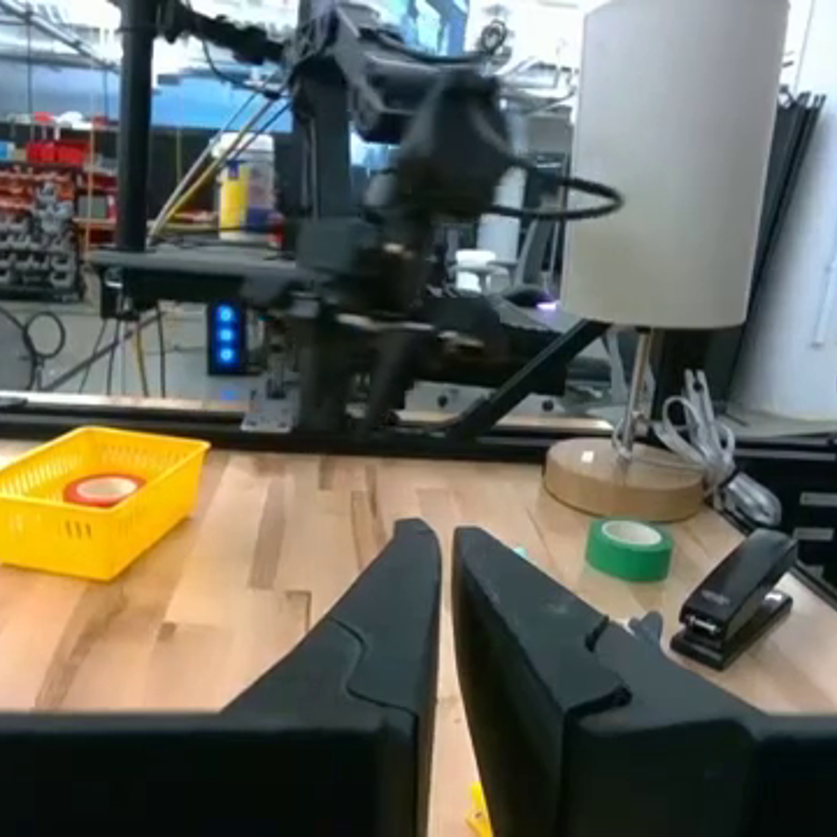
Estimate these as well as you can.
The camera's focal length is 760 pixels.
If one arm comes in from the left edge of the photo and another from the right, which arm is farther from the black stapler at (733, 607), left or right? left
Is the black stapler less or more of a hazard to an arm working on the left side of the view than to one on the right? less
